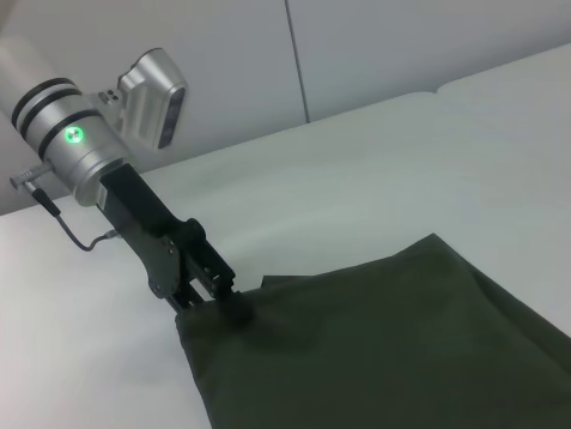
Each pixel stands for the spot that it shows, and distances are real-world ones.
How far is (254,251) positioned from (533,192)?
259 mm

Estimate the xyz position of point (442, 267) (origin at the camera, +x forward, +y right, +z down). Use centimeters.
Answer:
(55.1, 12.0, 4.1)

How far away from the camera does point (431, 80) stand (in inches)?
37.97

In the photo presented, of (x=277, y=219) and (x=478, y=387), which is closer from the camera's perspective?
(x=478, y=387)

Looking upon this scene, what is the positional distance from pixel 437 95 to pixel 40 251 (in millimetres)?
503

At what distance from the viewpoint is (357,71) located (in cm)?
93.4

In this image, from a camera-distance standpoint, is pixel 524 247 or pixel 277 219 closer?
pixel 524 247

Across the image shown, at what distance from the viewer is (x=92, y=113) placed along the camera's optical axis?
1.813 ft

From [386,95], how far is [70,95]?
50.7cm

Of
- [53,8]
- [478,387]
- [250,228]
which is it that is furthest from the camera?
[53,8]

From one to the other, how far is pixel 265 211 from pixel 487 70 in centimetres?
39.1

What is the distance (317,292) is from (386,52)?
46.6cm

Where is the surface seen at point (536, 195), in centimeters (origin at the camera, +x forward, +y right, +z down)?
(64.6, 22.4, -1.6)

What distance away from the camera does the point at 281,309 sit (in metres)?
0.557

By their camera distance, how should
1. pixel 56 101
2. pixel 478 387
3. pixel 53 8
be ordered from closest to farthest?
pixel 478 387, pixel 56 101, pixel 53 8

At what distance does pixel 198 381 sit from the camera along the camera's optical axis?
525mm

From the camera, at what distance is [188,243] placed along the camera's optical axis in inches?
20.68

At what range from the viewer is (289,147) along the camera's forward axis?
86.6cm

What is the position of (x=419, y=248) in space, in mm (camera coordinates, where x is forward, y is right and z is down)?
(582, 108, 27)

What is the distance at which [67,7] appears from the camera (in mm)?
817

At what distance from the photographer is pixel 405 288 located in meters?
0.553

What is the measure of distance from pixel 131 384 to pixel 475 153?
416 millimetres

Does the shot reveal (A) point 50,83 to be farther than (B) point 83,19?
No
